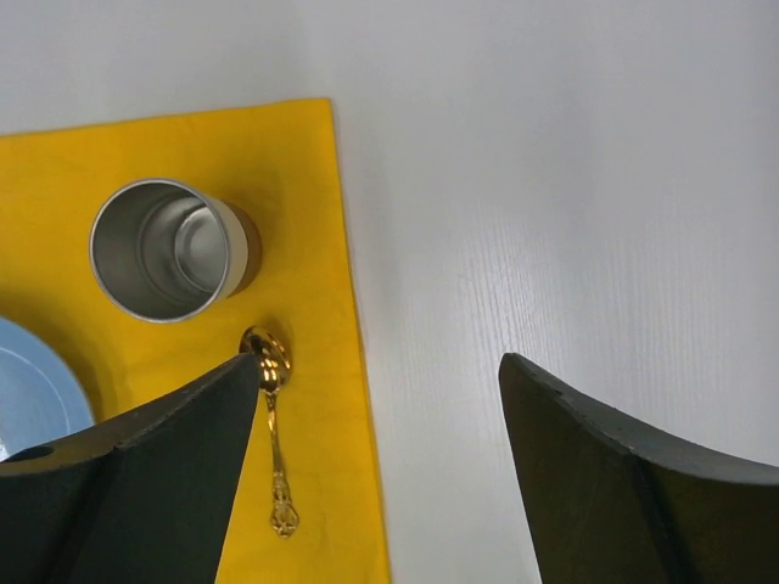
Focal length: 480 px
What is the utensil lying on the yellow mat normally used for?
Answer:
Stirring or eating food
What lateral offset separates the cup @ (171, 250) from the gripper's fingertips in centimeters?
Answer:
left 14.5
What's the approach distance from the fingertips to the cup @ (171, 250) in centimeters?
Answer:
15.2
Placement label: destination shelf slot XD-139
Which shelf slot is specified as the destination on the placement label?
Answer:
Slot XD-139
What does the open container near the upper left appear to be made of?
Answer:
Metal
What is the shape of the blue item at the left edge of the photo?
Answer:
The visible part of the blue item has a rounded, curved edge.
